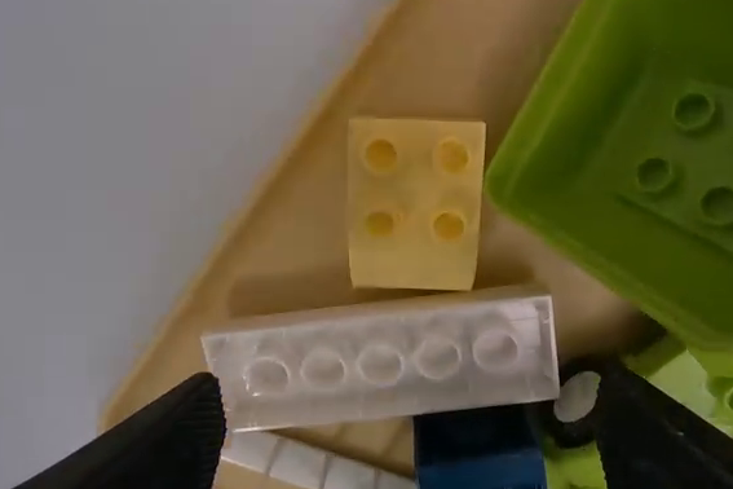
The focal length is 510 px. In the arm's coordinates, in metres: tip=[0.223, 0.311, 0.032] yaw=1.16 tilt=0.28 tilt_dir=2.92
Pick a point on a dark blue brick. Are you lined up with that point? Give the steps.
Dark blue brick: pixel (481, 470)
Where the gripper would land: (418, 314)
Offset right in the image ≈ 0.016 m
Offset up in the image ≈ -0.037 m
Image right, in the arm's axes = (cos(yaw), sin(yaw)) = (cos(1.16), sin(1.16)) = (0.399, 0.917)
Image up, in the arm's axes = (-sin(yaw), cos(yaw)) = (-0.917, 0.399)
Move = offset right × image right + offset up × image up = 0.016 × (0.399, 0.917) + (-0.037) × (-0.917, 0.399) = (0.040, 0.000) m
Target = tip + move = (0.223, 0.311) + (0.040, 0.000) = (0.263, 0.311) m
Distance to move = √(0.040² + 0.000²) = 0.040 m
Lined up (within 0.02 m)? 0.040 ≥ 0.02, so no
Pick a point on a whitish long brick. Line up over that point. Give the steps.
Whitish long brick: pixel (382, 364)
Where the gripper would land: (418, 314)
Offset right in the image ≈ -0.011 m
Offset up in the image ≈ -0.016 m
Image right, in the arm's axes = (cos(yaw), sin(yaw)) = (cos(1.16), sin(1.16)) = (0.399, 0.917)
Image up, in the arm's axes = (-sin(yaw), cos(yaw)) = (-0.917, 0.399)
Move = offset right × image right + offset up × image up = -0.011 × (0.399, 0.917) + (-0.016) × (-0.917, 0.399) = (0.010, -0.016) m
Target = tip + move = (0.223, 0.311) + (0.010, -0.016) = (0.233, 0.295) m
Distance to move = √(0.010² + (-0.016)²) = 0.019 m
Lined up before the move (within 0.02 m)? 0.019 < 0.02, so yes
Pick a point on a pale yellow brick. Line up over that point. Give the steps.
Pale yellow brick: pixel (416, 205)
Where the gripper would land: (418, 314)
Offset right in the image ≈ -0.001 m
Offset up in the image ≈ 0.030 m
Image right, in the arm's axes = (cos(yaw), sin(yaw)) = (cos(1.16), sin(1.16)) = (0.399, 0.917)
Image up, in the arm's axes = (-sin(yaw), cos(yaw)) = (-0.917, 0.399)
Move = offset right × image right + offset up × image up = -0.001 × (0.399, 0.917) + 0.030 × (-0.917, 0.399) = (-0.028, 0.011) m
Target = tip + move = (0.223, 0.311) + (-0.028, 0.011) = (0.195, 0.322) m
Distance to move = √((-0.028)² + 0.011²) = 0.030 m
Lined up before the move (within 0.02 m)? 0.030 ≥ 0.02, so no
